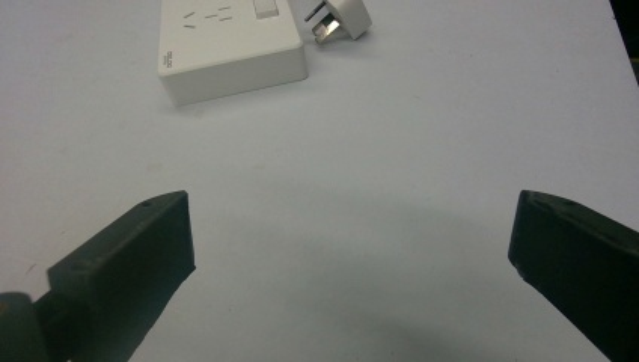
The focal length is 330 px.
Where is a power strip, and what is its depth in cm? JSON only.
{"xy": [231, 46], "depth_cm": 19.3}
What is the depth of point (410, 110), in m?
0.19
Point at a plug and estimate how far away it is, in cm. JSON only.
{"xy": [348, 18], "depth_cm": 20.5}
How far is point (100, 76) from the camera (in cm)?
22.8
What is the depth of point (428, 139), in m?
0.17
